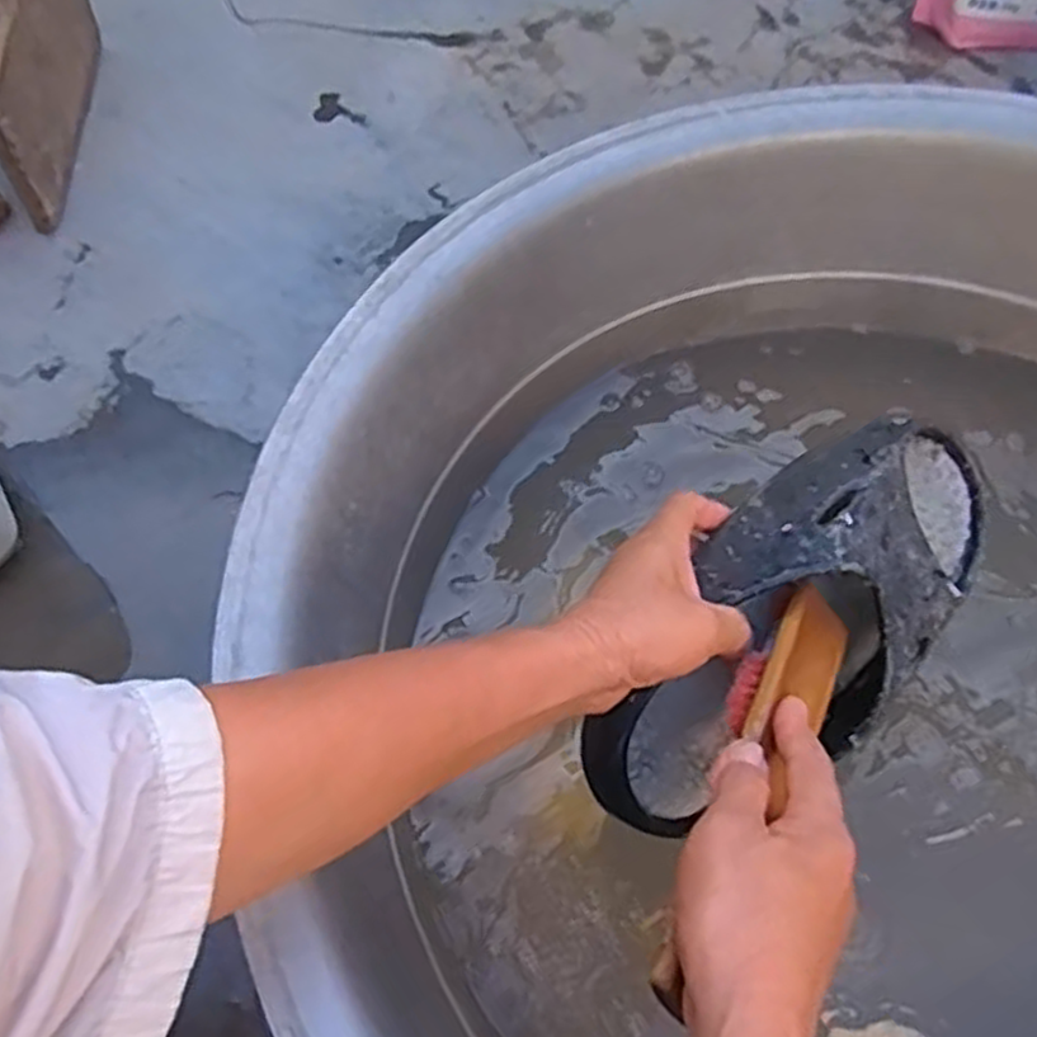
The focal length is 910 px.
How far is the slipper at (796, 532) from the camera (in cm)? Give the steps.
Opposite edges: (943, 433), (636, 831)
Actual span parallel to the image plane ≈ 25.1 cm
Span in the image = √((943 - 636)² + (831 - 433)²) = 503 px
Depth = focal length · actual span / span in the image = 910 · 25.1 / 503 = 45.4 cm
